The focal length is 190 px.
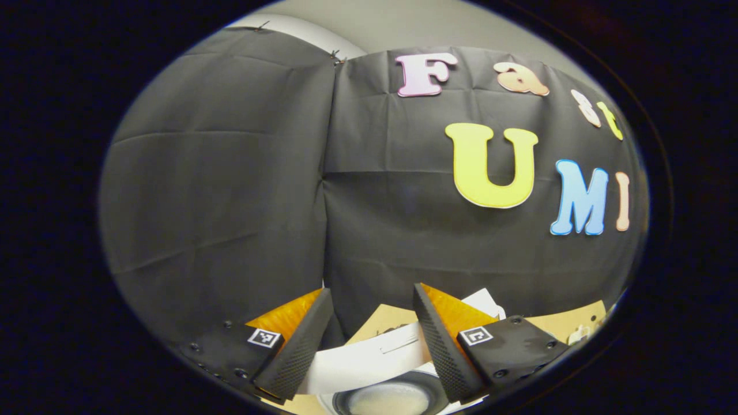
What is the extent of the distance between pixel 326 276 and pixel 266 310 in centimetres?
40.0

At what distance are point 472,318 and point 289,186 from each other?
71.0cm

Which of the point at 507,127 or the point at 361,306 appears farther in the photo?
the point at 361,306

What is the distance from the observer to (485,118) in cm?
51.1

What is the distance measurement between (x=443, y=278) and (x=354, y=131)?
0.804 m

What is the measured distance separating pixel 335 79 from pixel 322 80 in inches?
4.89

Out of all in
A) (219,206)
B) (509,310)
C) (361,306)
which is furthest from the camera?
(361,306)

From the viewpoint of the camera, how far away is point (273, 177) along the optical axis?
1.951 feet

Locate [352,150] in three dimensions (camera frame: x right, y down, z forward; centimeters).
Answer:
(-7.7, -30.6, 77.0)

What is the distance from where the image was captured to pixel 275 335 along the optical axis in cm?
6.8

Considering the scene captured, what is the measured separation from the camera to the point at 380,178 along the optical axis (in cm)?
71.9

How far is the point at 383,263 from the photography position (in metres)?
0.740

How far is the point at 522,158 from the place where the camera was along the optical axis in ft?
1.516

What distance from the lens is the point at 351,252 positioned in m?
0.805

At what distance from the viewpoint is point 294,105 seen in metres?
0.606

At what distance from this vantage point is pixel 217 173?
412 mm

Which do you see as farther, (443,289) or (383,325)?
(443,289)

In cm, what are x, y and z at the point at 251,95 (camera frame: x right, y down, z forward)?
(-43.2, -48.1, 43.7)

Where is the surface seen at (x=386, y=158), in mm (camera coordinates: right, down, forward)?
(64, -239, 703)

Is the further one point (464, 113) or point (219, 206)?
point (464, 113)

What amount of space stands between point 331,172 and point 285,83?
534mm

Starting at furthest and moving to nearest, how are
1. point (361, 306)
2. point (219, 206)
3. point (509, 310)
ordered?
1. point (361, 306)
2. point (509, 310)
3. point (219, 206)

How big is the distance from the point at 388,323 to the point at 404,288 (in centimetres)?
18.6
